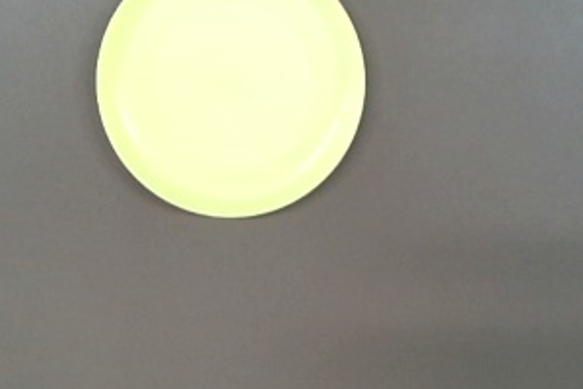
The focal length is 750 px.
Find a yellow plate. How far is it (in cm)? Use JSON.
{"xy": [230, 78], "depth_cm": 52.7}
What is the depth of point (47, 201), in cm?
54.8
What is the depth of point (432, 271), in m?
0.556
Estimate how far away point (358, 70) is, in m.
0.516
